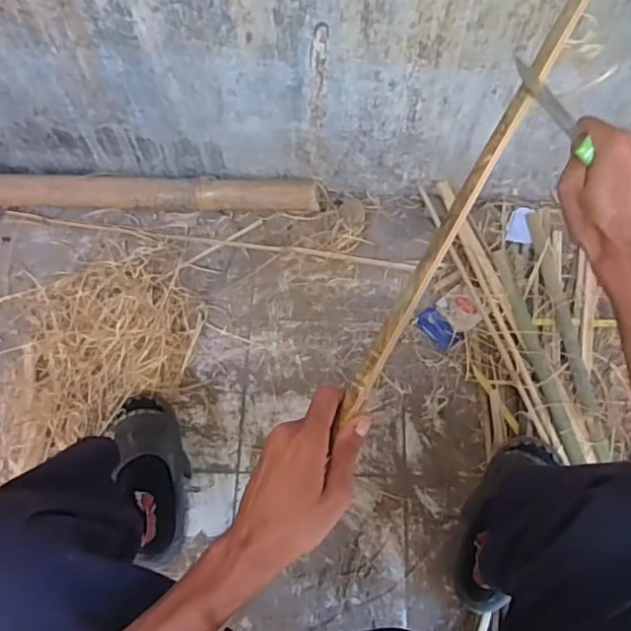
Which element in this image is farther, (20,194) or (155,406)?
(20,194)

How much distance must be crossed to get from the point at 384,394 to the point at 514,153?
1.812ft

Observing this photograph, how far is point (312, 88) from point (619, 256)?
704 millimetres

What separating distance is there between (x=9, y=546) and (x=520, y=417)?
32.77 inches

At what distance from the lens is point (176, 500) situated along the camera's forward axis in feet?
3.189

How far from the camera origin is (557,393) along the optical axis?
1008mm

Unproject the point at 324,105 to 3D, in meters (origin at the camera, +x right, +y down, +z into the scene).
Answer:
(0.019, -0.374, 1.041)

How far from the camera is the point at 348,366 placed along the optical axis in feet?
3.587

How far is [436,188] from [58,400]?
840 millimetres

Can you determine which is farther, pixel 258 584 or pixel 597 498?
pixel 597 498

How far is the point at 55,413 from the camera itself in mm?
998

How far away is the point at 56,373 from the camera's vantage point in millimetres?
1020

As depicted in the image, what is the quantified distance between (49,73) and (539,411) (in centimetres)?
104.2

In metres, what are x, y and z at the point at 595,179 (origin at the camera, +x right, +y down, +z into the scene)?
(0.228, -0.110, 0.455)

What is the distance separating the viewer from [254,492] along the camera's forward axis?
0.421 metres

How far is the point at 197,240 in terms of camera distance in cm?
121.2

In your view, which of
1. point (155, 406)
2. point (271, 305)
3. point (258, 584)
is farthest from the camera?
point (271, 305)

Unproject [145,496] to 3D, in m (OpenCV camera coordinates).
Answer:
(-0.257, 0.276, 0.852)

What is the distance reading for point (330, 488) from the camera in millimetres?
411

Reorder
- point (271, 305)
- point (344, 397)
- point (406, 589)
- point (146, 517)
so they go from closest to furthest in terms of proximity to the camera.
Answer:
point (344, 397)
point (146, 517)
point (406, 589)
point (271, 305)

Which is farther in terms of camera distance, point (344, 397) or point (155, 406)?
point (155, 406)

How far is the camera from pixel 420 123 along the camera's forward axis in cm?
106.2

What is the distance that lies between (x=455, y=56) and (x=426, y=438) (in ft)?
2.151
